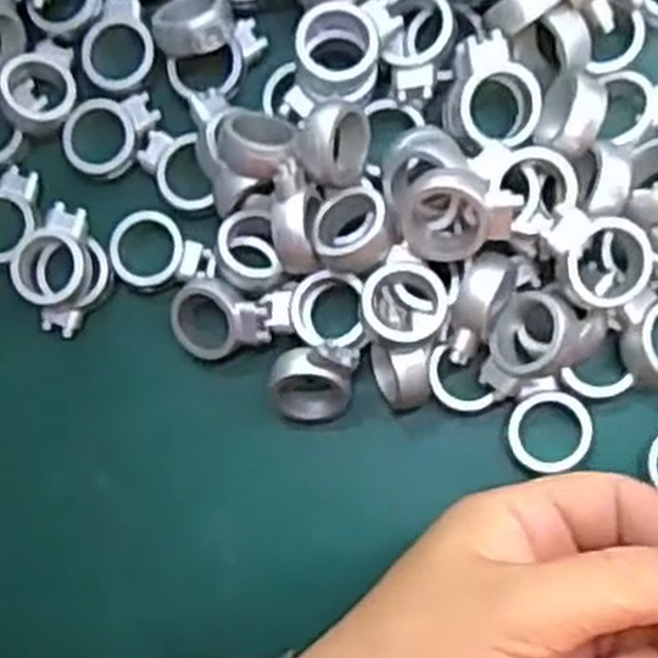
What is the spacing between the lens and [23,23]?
13.74 inches

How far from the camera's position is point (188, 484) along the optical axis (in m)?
0.331

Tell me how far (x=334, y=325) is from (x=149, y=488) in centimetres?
8.5

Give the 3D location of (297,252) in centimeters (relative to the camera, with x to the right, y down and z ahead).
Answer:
(-1.0, -2.3, 30.4)

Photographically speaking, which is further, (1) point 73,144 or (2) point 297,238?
(1) point 73,144

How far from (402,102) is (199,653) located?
0.196 metres

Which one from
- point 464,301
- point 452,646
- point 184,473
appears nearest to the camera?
point 452,646

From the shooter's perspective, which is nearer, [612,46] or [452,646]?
[452,646]

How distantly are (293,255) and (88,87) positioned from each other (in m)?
0.103

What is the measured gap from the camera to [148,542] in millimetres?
330

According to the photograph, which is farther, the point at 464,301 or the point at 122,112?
the point at 122,112

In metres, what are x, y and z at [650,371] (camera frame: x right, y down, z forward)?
(0.097, 0.014, 0.305)

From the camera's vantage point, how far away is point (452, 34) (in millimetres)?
324

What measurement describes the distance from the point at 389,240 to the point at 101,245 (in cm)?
10.0

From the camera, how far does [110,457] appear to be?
1.100 ft

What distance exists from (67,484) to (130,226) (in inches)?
3.65

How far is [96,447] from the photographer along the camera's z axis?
33.6 cm

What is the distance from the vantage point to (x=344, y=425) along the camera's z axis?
32.3 cm

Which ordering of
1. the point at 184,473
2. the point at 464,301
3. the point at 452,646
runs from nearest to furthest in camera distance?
1. the point at 452,646
2. the point at 464,301
3. the point at 184,473

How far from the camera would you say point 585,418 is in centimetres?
31.0

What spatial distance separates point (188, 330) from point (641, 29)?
17.1 centimetres

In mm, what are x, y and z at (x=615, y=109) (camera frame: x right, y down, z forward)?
(90, -68, 327)

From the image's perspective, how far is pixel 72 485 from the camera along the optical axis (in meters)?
0.336
